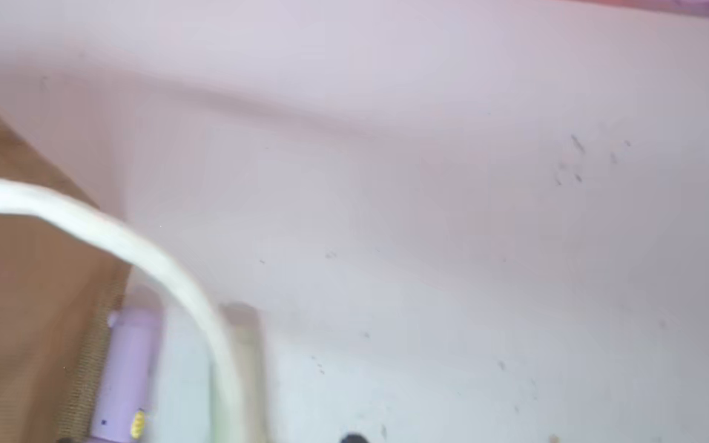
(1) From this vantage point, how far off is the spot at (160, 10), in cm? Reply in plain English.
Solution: The distance from the camera to the spot at (160, 10) is 50.2 centimeters.
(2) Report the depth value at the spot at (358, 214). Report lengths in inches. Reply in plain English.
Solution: Looking through the camera, the spot at (358, 214) is about 17.5 inches away.
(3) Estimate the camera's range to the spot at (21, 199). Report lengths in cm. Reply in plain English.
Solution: From where the picture was taken, the spot at (21, 199) is about 17.5 centimeters away.
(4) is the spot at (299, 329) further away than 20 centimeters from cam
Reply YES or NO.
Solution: YES
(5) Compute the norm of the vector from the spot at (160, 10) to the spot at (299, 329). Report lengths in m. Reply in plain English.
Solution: In the real scene, the spot at (160, 10) and the spot at (299, 329) are separated by 0.352 meters, point to point.
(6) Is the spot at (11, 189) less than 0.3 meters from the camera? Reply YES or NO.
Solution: YES
